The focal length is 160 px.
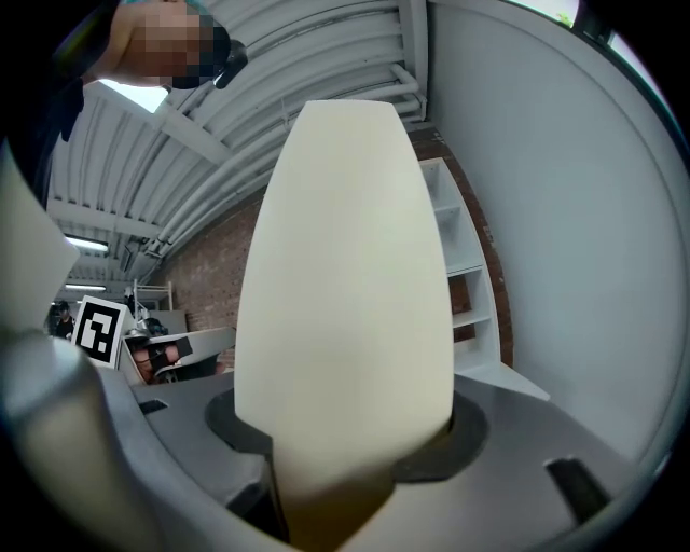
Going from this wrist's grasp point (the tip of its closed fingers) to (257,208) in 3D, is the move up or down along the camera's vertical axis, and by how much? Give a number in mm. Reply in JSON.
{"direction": "up", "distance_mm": 734}

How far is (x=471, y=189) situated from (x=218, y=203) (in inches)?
95.51

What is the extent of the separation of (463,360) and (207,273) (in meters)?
2.51

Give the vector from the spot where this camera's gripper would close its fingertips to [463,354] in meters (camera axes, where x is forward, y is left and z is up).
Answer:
(0.724, -0.738, -0.435)

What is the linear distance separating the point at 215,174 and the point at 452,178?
6.021 ft

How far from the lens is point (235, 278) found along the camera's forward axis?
56.56 inches

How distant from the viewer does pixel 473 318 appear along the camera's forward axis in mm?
690

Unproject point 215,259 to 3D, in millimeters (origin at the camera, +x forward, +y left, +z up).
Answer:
(1564, 1489, 191)

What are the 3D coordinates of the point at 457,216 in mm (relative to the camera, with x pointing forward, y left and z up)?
(749, -603, 323)

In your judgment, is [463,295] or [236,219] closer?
[463,295]

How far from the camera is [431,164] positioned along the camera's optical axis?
0.77m

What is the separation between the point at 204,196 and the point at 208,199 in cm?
6.4

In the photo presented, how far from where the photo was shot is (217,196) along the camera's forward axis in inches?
52.04

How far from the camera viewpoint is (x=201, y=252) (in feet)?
5.48

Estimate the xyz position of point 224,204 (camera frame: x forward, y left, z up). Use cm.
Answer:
(147.2, 133.4, 79.2)

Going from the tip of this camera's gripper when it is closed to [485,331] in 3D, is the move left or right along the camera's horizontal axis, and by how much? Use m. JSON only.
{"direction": "right", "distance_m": 0.793}

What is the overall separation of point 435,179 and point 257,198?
1620 mm

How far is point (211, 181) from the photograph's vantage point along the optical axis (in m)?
1.11

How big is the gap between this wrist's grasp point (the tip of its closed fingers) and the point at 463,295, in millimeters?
1074

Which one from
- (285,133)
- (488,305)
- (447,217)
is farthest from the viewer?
(285,133)

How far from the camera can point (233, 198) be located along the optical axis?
4.748 feet

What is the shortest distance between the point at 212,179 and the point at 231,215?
1.664ft

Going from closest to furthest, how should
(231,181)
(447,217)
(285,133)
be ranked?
(447,217) < (285,133) < (231,181)

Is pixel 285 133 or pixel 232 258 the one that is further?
pixel 232 258

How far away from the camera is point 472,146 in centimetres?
77.5

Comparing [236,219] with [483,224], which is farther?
[236,219]

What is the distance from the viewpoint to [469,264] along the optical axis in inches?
26.31
